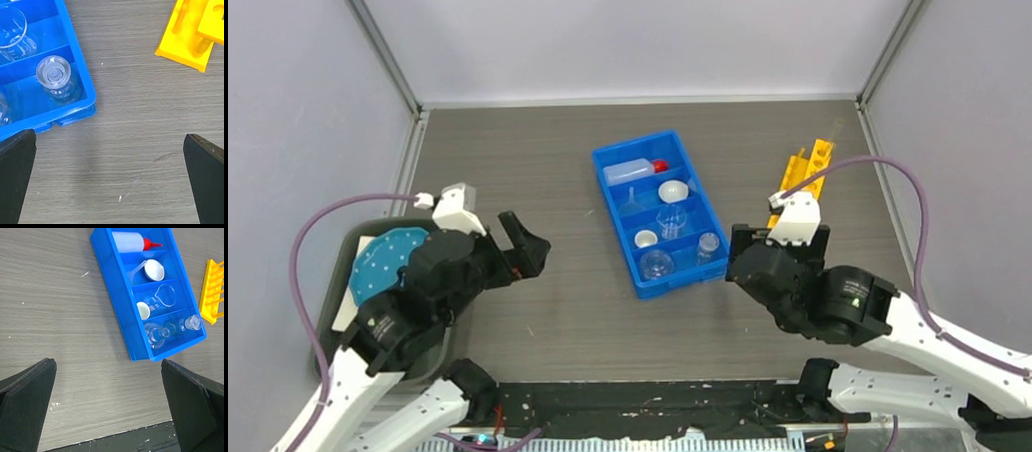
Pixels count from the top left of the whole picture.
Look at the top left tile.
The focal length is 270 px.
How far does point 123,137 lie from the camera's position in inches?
14.86

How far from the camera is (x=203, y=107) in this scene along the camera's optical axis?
1.266 ft

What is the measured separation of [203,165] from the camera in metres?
0.12

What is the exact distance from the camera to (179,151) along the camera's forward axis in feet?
1.23

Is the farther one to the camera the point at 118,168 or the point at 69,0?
the point at 69,0

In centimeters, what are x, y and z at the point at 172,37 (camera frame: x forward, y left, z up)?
(39.3, -9.0, 11.0)

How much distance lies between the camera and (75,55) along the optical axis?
0.31 m

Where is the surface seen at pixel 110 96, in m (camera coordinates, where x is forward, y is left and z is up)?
(0.389, 0.003, 0.023)

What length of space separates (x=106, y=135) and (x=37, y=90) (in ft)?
0.39

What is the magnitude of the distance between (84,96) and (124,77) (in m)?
0.07

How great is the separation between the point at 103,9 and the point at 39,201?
30.0 cm

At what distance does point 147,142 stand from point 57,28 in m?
0.22

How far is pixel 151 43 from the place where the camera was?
1.332ft

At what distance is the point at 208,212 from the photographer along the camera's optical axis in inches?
4.46

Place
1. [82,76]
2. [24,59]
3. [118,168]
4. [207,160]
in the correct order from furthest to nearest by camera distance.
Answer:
[118,168] → [24,59] → [82,76] → [207,160]

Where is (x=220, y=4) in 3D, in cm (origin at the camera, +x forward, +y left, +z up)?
(32.2, -13.3, 13.2)

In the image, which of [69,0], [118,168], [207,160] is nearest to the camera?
[207,160]

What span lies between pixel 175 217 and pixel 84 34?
0.963 ft

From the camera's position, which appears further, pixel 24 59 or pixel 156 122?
pixel 156 122

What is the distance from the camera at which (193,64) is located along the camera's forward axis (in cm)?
39.0

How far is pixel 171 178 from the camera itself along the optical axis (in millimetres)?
366

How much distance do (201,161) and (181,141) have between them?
0.859 feet

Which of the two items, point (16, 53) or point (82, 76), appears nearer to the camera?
point (82, 76)
